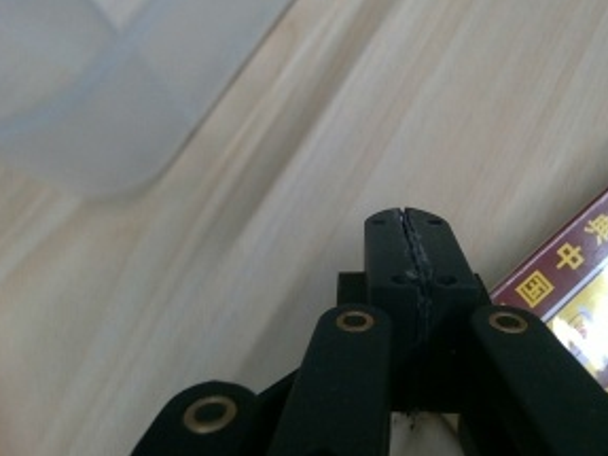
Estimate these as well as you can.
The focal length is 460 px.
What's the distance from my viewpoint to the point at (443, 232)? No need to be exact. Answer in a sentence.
The distance from the camera to the point at (443, 232) is 90 millimeters.

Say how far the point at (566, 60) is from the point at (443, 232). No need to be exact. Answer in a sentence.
The point at (566, 60) and the point at (443, 232) sit about 91 millimeters from each other.

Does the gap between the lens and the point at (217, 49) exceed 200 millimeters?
No.

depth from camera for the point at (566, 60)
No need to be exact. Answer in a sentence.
The camera is separated from the point at (566, 60) by 136 millimeters.

